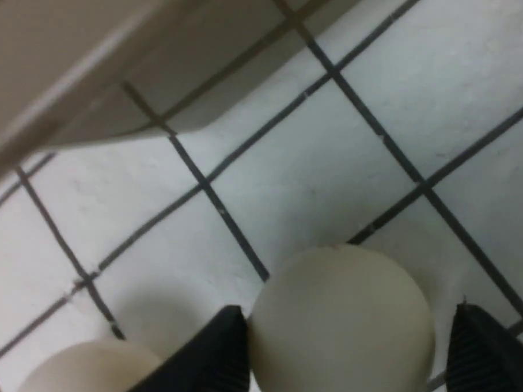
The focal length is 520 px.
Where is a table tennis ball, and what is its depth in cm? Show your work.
Location: (341, 321)
Edge pixels: (250, 329), (434, 329)
Span in pixels = 434 − 250 = 184 px
True span ≈ 4.0 cm
Depth = focal length × true span / span in pixels = 520 × 4.0 / 184 = 11.3 cm
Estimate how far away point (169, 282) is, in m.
0.147
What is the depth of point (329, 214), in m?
0.134
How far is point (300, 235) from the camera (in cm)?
13.6
